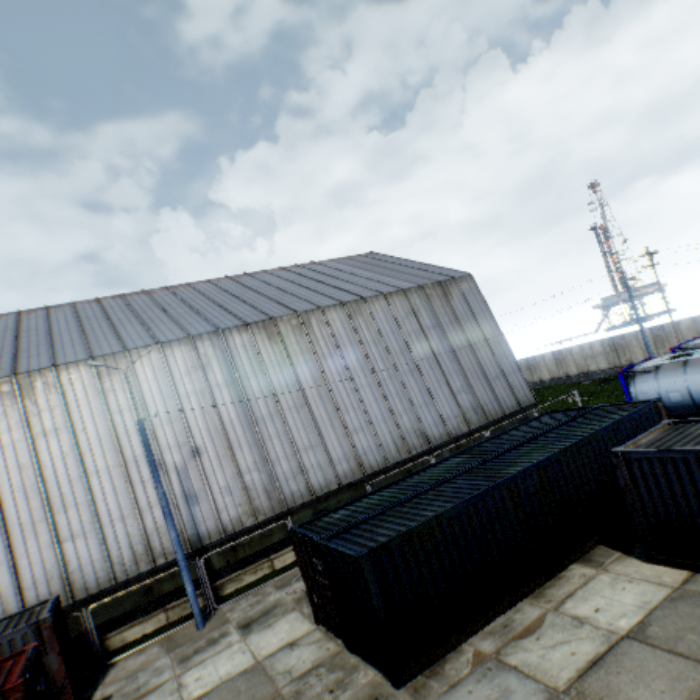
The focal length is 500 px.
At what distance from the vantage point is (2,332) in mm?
28688

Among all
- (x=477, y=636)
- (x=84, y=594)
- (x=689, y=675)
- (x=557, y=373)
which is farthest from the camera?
(x=557, y=373)

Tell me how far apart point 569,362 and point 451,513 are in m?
41.6

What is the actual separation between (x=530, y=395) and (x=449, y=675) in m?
23.0

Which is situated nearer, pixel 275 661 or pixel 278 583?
pixel 275 661

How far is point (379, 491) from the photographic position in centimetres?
1706

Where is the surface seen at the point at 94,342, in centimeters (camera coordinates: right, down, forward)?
(-1249, -35, 2583)

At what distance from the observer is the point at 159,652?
17505 millimetres

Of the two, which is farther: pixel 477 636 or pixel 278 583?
pixel 278 583

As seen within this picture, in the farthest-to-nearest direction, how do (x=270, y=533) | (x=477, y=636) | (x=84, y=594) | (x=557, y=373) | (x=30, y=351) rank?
1. (x=557, y=373)
2. (x=30, y=351)
3. (x=270, y=533)
4. (x=84, y=594)
5. (x=477, y=636)

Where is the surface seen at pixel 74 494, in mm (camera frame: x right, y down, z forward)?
(-11087, 5923, 21253)

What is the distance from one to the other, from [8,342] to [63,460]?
9.11 metres

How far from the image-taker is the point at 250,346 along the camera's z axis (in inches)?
1038

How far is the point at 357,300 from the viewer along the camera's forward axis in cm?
2981

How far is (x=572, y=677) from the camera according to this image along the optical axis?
30.4 feet

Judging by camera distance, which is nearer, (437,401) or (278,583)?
(278,583)

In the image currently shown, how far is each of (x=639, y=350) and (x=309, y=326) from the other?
102 feet

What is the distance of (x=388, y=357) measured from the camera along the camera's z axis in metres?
28.9

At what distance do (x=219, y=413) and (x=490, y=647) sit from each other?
16.7 m

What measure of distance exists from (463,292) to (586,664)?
25525mm

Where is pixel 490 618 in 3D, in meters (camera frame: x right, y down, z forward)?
(3.55, 6.72, 12.17)

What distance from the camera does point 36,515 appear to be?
67.5 feet

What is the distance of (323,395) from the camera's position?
2659 centimetres
